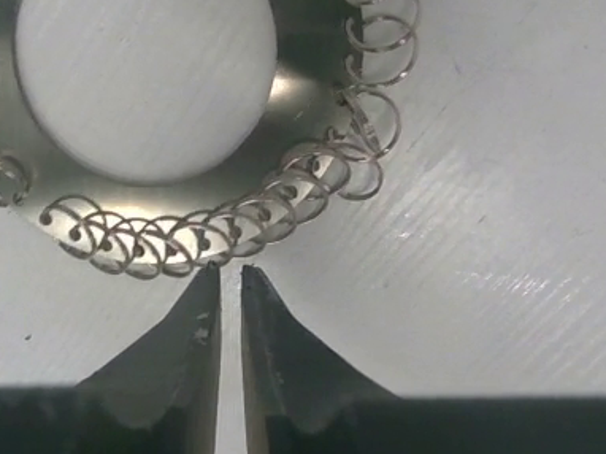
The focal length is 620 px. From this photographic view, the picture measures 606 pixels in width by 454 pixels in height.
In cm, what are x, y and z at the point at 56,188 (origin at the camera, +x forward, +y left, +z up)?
(19.9, 8.3, 1.3)

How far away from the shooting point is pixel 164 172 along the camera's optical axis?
200mm

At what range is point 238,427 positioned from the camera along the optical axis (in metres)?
0.224

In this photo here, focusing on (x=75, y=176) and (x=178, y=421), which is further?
(x=75, y=176)

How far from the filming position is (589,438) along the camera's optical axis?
34 millimetres

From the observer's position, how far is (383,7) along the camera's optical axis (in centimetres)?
18.8

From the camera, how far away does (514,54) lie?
193 mm

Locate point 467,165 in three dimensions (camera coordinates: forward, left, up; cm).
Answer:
(20.1, -5.1, 1.9)

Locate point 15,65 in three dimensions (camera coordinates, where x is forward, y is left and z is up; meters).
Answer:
(0.190, 0.093, 0.052)

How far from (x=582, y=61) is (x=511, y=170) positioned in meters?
0.038

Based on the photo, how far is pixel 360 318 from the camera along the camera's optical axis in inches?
8.40

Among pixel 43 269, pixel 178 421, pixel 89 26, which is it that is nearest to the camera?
pixel 178 421

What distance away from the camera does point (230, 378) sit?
21.8 cm

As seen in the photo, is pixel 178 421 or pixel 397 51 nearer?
pixel 178 421

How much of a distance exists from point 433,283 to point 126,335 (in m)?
0.107

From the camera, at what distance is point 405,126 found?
0.648ft

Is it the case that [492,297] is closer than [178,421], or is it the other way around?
[178,421]

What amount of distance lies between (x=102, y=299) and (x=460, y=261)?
12.2 centimetres

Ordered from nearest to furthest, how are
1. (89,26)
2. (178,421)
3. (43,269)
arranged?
(178,421)
(89,26)
(43,269)

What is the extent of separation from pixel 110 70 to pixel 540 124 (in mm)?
136

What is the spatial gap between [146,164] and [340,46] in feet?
0.237

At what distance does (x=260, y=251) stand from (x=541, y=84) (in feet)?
0.332

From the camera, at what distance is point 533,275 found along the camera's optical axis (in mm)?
210
